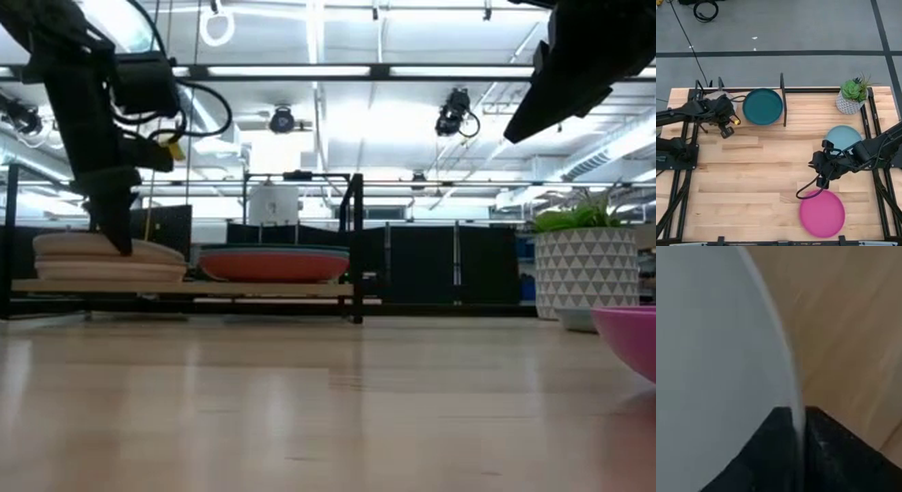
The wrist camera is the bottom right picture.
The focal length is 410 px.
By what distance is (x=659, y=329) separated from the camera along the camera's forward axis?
12.6 centimetres

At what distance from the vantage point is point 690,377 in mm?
125

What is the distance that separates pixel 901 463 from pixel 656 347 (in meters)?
0.11

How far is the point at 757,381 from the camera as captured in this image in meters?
0.12

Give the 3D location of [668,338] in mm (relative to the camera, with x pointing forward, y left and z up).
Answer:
(125, 34, 9)

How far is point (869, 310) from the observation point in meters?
0.17

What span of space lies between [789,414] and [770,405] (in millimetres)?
19

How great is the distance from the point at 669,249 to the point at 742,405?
5.1 cm

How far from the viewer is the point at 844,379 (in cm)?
17.6

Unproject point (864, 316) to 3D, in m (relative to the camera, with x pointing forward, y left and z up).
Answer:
(0.173, -0.035, 0.022)

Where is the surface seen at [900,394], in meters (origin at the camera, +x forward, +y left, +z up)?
(0.173, -0.050, -0.011)

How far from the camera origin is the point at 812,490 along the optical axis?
91 millimetres

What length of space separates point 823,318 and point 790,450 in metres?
0.10

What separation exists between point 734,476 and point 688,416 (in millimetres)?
61

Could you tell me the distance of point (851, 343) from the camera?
0.17 meters

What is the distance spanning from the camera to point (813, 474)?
0.293 feet

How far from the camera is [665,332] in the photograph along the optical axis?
0.411ft
